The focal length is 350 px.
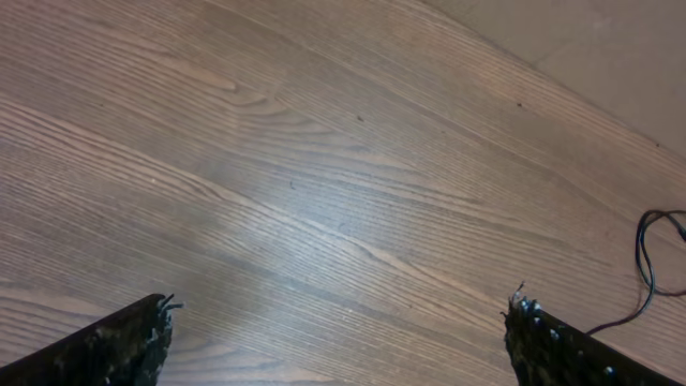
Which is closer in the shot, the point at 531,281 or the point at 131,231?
the point at 131,231

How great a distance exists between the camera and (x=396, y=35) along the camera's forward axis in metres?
0.503

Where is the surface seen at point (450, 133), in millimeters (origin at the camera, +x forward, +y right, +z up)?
(507, 155, 88)

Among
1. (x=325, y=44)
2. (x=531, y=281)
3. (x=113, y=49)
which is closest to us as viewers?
(x=113, y=49)

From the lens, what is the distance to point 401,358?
1.438ft

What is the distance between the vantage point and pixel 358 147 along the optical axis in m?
0.461

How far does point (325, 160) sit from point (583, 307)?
462mm

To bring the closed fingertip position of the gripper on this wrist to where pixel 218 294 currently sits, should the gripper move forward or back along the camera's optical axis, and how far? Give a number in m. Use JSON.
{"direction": "forward", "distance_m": 0.291}

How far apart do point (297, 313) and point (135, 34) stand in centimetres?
37.4

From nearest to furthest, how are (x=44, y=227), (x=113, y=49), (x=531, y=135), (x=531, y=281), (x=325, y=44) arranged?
(x=44, y=227) < (x=113, y=49) < (x=325, y=44) < (x=531, y=281) < (x=531, y=135)

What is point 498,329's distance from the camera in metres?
0.486

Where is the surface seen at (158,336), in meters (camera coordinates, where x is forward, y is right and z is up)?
(0.088, -0.048, -0.036)

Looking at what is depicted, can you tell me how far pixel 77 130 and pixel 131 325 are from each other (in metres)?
0.387

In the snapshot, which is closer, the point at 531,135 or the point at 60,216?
the point at 60,216

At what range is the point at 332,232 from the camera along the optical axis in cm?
43.5

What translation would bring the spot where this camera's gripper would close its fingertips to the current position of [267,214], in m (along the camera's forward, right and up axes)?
(0.319, -0.090, 0.008)

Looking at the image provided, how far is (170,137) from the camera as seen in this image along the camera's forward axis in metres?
0.394

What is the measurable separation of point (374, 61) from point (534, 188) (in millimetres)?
313

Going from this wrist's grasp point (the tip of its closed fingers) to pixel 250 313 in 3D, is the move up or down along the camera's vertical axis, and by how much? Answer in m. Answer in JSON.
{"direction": "down", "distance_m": 0.102}

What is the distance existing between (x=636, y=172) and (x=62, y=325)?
860mm

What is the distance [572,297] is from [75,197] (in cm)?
67.4

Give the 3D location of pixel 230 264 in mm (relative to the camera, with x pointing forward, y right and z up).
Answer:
(394, -128, -80)

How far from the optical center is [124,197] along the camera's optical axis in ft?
1.221

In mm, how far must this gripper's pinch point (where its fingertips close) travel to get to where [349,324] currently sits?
353

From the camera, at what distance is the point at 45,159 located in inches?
14.01

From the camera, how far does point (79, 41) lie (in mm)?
380

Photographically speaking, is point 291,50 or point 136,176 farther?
point 291,50
